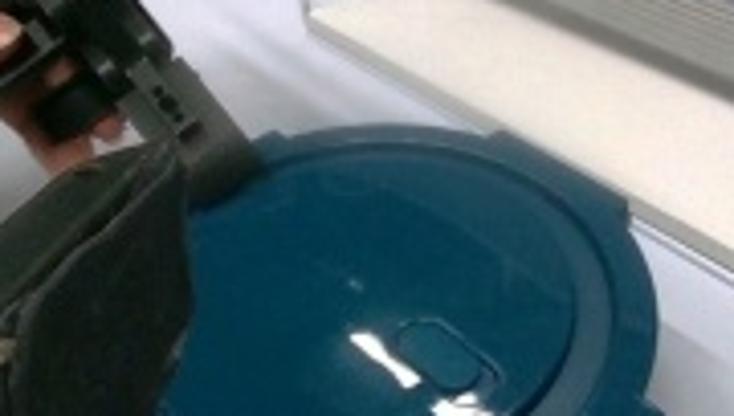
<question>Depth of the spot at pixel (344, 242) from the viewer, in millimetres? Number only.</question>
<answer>236</answer>
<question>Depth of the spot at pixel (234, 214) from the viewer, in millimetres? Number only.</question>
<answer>251</answer>
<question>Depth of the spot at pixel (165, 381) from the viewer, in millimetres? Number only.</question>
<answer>91</answer>
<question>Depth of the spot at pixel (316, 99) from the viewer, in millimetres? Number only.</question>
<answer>423</answer>
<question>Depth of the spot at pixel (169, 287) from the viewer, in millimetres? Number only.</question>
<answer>91</answer>
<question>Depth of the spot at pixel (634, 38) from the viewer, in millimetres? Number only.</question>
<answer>410</answer>
